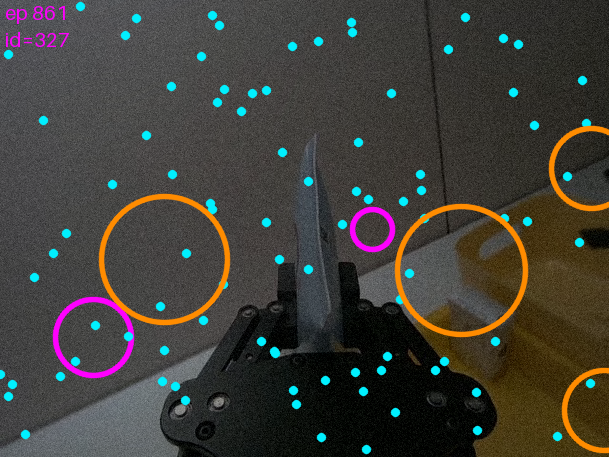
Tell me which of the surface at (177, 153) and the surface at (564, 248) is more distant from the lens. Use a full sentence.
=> Out of the surface at (177, 153) and the surface at (564, 248), the one further from the camera is the surface at (564, 248).
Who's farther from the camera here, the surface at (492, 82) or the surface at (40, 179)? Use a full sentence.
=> In this photo, of the surface at (492, 82) and the surface at (40, 179), the more distant one is the surface at (492, 82).
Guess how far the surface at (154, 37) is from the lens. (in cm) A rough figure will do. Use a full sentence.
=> The surface at (154, 37) appears at a camera distance of 39 cm.
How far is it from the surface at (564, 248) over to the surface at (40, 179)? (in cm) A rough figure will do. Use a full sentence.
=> The segment joining the surface at (564, 248) and the surface at (40, 179) has a length of 68 cm.
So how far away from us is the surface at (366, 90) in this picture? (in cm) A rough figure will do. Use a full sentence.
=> Measured from the camera, the surface at (366, 90) is 51 cm away.
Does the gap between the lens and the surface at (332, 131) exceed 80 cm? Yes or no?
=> no
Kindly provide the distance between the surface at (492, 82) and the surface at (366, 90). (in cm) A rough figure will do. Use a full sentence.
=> The segment joining the surface at (492, 82) and the surface at (366, 90) has a length of 23 cm.
